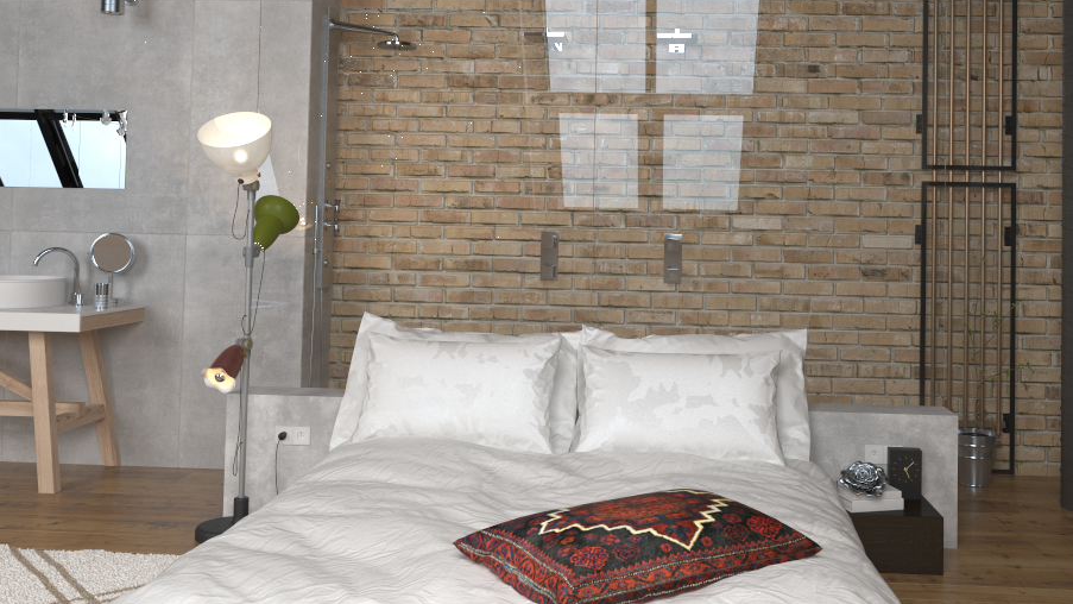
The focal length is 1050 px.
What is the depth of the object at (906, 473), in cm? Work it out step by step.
Edges: (905, 447), (905, 500)
Physical size ~ 19.6 cm
Size in pixels = 500 - 447 = 53 px
Depth = focal length * physical size / size in pixels = 1050 * 19.6 / 53 = 388.3 cm
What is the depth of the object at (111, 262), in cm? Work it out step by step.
Edges: (98, 236), (118, 303)
Physical size ~ 32.8 cm
Size in pixels = sqrt((118 - 98)**2 + (303 - 236)**2) = 70 px
Depth = focal length * physical size / size in pixels = 1050 * 32.8 / 70 = 492.0 cm
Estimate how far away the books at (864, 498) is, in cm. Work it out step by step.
Edges: (838, 493), (903, 498)
Physical size ~ 23.3 cm
Size in pixels = sqrt((903 - 838)**2 + (498 - 493)**2) = 65 px
Depth = focal length * physical size / size in pixels = 1050 * 23.3 / 65 = 376.4 cm
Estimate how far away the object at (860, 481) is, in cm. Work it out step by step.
Edges: (839, 479), (886, 479)
Physical size ~ 16.6 cm
Size in pixels = 886 - 839 = 47 px
Depth = focal length * physical size / size in pixels = 1050 * 16.6 / 47 = 370.9 cm
